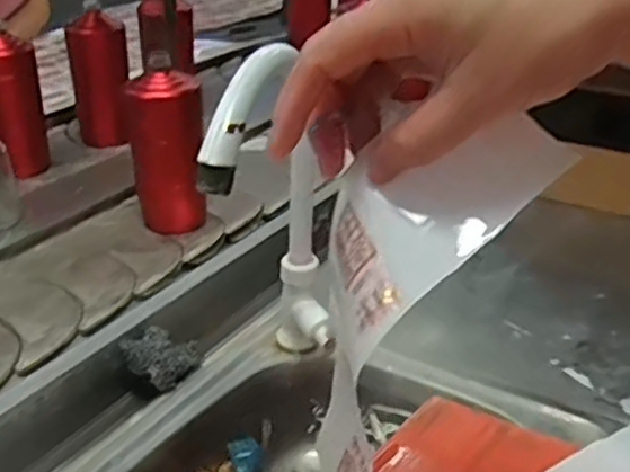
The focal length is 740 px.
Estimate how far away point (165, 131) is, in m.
0.80
